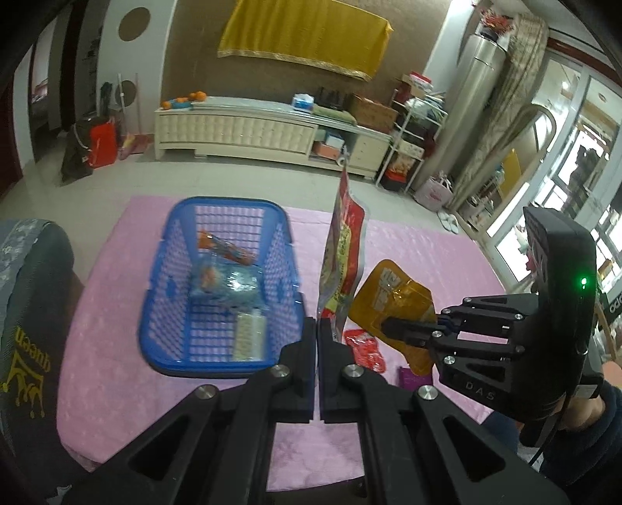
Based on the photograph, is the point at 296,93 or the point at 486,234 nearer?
the point at 296,93

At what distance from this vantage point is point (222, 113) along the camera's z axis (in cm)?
119.3

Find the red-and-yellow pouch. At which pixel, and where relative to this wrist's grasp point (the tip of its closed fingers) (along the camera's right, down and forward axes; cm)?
(342, 251), offset (1.5, -4.0, -0.4)

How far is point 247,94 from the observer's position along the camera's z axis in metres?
1.396

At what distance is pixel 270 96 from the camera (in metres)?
1.447

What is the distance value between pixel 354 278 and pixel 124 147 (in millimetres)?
1985

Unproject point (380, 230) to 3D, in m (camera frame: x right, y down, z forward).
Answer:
(0.175, -0.082, 0.613)

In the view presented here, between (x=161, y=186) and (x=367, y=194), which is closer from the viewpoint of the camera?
(x=161, y=186)

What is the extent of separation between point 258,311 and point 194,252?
0.468ft

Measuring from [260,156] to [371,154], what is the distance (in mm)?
808

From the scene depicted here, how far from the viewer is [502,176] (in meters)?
1.954

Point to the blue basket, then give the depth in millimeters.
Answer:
(170, 349), 224 millimeters

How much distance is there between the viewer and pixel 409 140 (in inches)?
59.53

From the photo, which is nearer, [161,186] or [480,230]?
[161,186]

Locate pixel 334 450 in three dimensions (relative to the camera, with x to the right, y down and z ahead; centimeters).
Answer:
(2.6, 25.3, 24.5)

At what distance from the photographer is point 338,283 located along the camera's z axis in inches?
4.99

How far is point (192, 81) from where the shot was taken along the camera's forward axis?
1202 millimetres

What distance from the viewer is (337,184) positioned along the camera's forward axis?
1.609m

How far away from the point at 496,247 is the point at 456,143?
0.938 meters
